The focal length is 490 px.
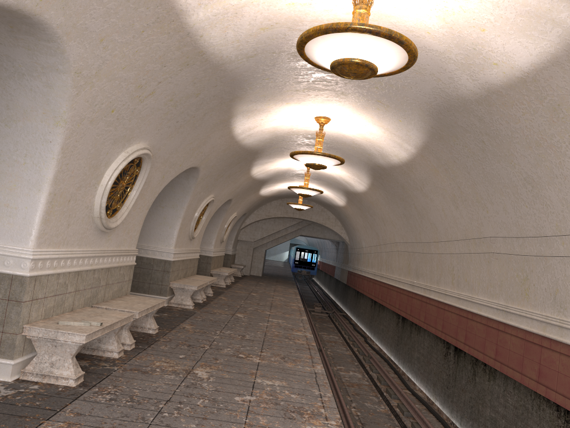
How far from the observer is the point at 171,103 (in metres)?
6.00

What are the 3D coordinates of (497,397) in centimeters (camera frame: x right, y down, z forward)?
(306, 263, 711)

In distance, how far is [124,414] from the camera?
4.16 metres

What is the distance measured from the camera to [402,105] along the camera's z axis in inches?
280

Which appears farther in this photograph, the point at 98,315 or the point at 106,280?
the point at 106,280

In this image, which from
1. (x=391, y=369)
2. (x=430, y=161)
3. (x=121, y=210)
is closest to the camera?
(x=121, y=210)

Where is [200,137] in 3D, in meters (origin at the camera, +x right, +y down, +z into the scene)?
(-1.36, -1.23, 7.93)

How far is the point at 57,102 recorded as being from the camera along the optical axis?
13.9 feet

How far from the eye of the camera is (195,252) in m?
13.2

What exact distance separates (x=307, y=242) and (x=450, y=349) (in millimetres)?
50369

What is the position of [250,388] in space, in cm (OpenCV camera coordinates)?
(-38, 191, 543)

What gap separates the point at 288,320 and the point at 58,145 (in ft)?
24.4

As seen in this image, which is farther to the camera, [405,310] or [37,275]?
[405,310]

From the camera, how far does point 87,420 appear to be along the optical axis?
3.92 m

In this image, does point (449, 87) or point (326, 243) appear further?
point (326, 243)

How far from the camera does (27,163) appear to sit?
461cm

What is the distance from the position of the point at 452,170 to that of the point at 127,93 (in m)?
5.08

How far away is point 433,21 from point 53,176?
392 cm

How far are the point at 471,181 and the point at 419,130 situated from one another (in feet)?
3.57

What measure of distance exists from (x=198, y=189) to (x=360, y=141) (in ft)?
11.7

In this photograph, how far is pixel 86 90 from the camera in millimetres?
4348

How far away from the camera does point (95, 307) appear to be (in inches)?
250

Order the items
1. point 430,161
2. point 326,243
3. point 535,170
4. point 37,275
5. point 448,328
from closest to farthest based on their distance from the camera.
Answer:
1. point 37,275
2. point 535,170
3. point 430,161
4. point 448,328
5. point 326,243
